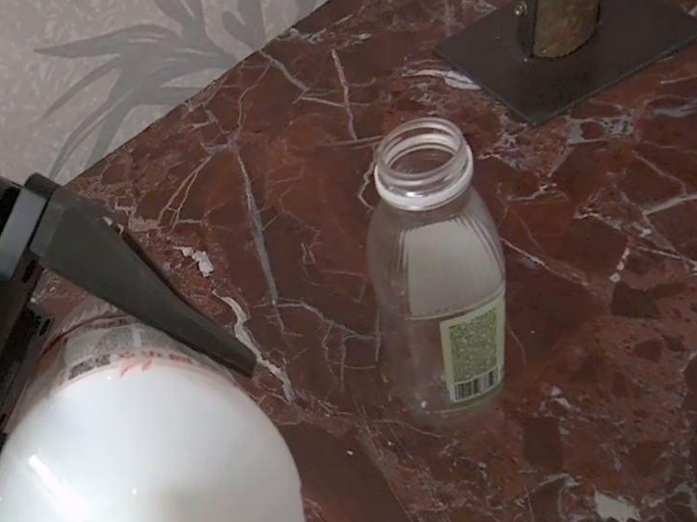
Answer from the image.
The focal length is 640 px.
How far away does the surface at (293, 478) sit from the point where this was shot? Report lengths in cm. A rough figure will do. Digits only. 15
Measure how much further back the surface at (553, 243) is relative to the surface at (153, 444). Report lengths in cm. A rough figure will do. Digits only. 39
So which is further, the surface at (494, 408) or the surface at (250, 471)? surface at (494, 408)
